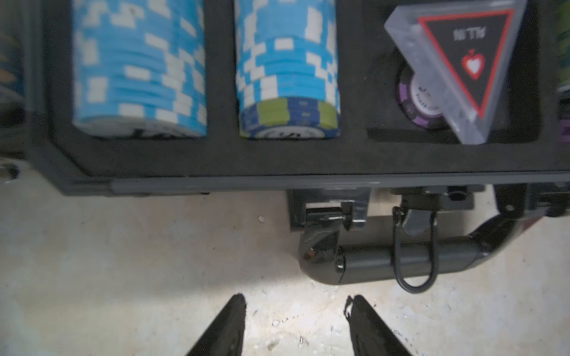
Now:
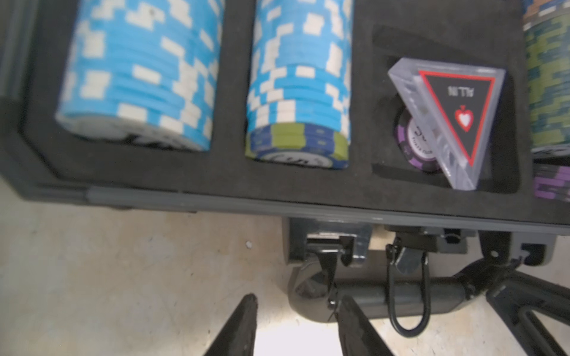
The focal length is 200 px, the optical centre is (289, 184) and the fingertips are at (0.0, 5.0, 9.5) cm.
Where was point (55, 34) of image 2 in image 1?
[59, 45]
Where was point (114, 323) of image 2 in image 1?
[156, 292]
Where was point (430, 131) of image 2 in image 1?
[436, 84]
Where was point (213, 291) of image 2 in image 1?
[234, 261]
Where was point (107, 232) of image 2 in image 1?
[139, 217]
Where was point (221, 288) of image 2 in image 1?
[240, 258]
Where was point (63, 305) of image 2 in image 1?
[115, 279]
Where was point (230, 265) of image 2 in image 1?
[246, 238]
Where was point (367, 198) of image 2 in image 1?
[364, 164]
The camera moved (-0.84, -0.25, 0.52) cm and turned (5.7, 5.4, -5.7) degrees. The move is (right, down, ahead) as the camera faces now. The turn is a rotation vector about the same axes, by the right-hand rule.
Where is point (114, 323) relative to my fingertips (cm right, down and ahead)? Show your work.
In image 1: (156, 292)
Lens distortion: small
Without the rotation = (156, 292) rotated by (-5.7, -5.4, 5.7) degrees = (104, 312)
Disparity in y = 312 - 323 = -11 px
Pixels from centre = 312 - 184 = 128 px
Depth = (focal length × move down - pixels from centre × move ahead) / disparity = (200 × (-0.25) - 128 × 0.52) / (-11) = (-50 - 66.56) / (-11) = -116.56 / (-11) = 10.6 cm
Right of the camera ≈ -9.4 cm
Down from the camera ≈ 6.9 cm
From the fingertips = (right, down, depth) - fingertips = (-9.4, 6.9, 10.6) - (0.0, 5.0, 9.5) = (-9.4, 1.9, 1.1) cm
Between the fingers? no
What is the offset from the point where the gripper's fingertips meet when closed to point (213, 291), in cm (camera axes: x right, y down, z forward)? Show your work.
In image 1: (234, 261)
Lens distortion: small
Without the rotation = (234, 261) rotated by (-5.7, -5.4, 5.7) degrees = (201, 281)
Disparity in x = 201 - 213 = -12 px
Pixels from centre = 201 - 289 = -88 px
Depth = (focal length × move right - pixels from centre × move ahead) / disparity = (200 × (-0.84) - (-88) × 0.52) / (-12) = (-168 - (-45.76)) / (-12) = -122.24 / (-12) = 10.2 cm
Right of the camera ≈ -3.9 cm
Down from the camera ≈ 5.1 cm
From the fingertips = (right, down, depth) - fingertips = (-3.9, 5.1, 10.2) - (0.0, 5.0, 9.5) = (-3.9, 0.1, 0.7) cm
Between the fingers? maybe
